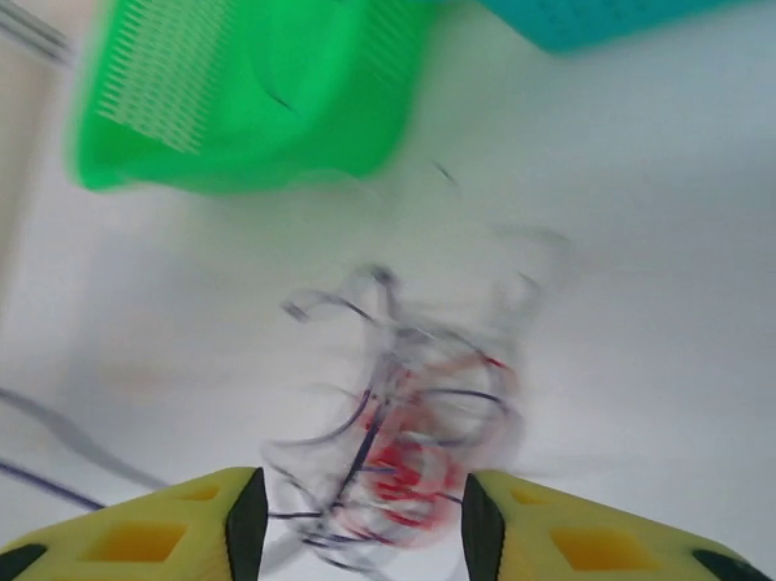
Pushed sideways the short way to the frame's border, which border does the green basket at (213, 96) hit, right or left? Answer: left
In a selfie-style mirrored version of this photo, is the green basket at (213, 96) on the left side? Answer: no
